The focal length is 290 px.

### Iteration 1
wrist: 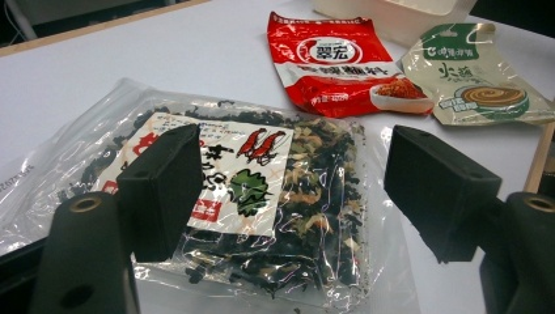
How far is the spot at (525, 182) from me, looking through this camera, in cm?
The spot at (525, 182) sits about 24.0 cm away.
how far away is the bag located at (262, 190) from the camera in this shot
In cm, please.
It's 18.3 cm away.
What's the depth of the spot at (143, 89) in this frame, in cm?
Roughly 29.3 cm from the viewpoint.
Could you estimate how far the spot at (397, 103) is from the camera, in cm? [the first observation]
28.1 cm.

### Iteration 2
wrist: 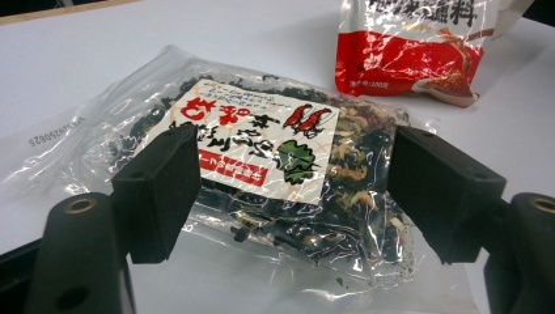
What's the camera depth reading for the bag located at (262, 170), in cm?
About 17.7 cm from the camera.
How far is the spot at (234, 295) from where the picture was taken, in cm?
The camera is 14.5 cm from the spot at (234, 295).
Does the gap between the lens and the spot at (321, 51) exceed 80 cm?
no
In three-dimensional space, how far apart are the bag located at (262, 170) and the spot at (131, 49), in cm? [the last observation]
Best guess: 22.6 cm.
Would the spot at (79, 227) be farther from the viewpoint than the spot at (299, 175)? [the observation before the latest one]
no
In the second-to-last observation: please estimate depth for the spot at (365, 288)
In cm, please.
Close to 15.4 cm.
